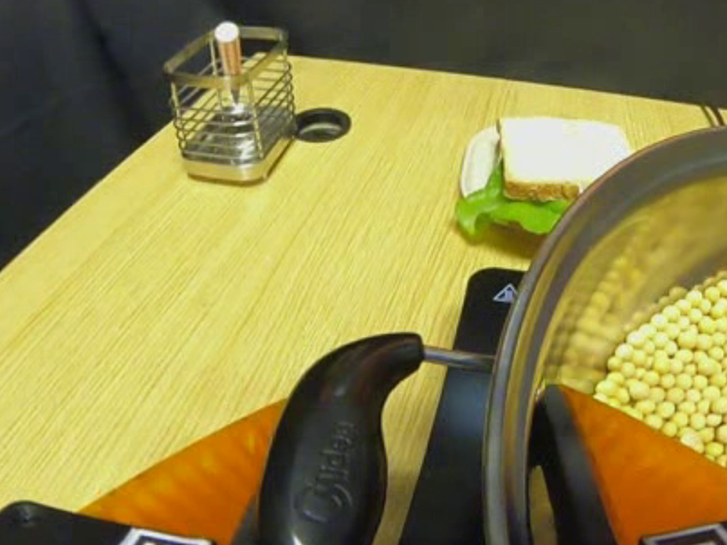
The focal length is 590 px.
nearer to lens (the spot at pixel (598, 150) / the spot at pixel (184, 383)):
The spot at pixel (184, 383)
